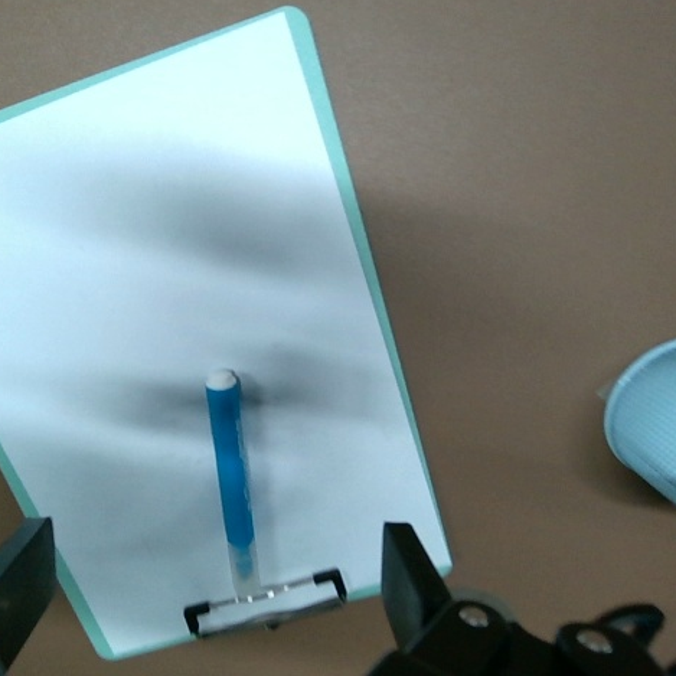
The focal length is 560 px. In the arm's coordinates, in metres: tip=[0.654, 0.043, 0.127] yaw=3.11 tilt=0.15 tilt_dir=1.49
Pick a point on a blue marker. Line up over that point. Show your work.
Blue marker: at (222, 387)
Where the gripper would land: (237, 390)
Gap right in the picture ≈ -0.007 m
Gap up in the picture ≈ 0.003 m
Picture right, in the arm's axes = (cos(yaw), sin(yaw)) = (cos(3.11), sin(3.11)) = (-1.000, 0.032)
Picture up, in the arm's axes = (-sin(yaw), cos(yaw)) = (-0.032, -1.000)
Move = gap right × picture right + gap up × picture up = -0.007 × (-1.000, 0.032) + 0.003 × (-0.032, -1.000) = (0.007, -0.003) m
Target = tip + move = (0.654, 0.043) + (0.007, -0.003) = (0.661, 0.040) m
Length of the move = √(0.007² + (-0.003)²) = 0.008 m
Lined up to begin with (within 0.02 m)? 0.008 < 0.02, so yes
